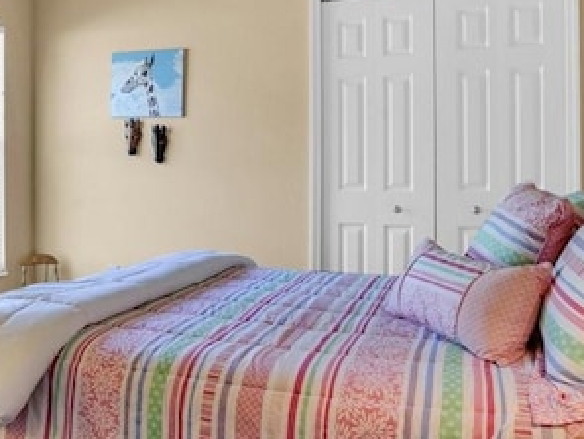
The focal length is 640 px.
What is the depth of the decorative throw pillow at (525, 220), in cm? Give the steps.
Endpoints: (548, 190), (495, 266)
Physical span ≈ 27.0 cm
Apparent span = √((548 − 495)² + (266 − 190)²) = 93 px
Depth = focal length × physical span ÷ apparent span = 640 × 27.0 ÷ 93 = 185.8 cm
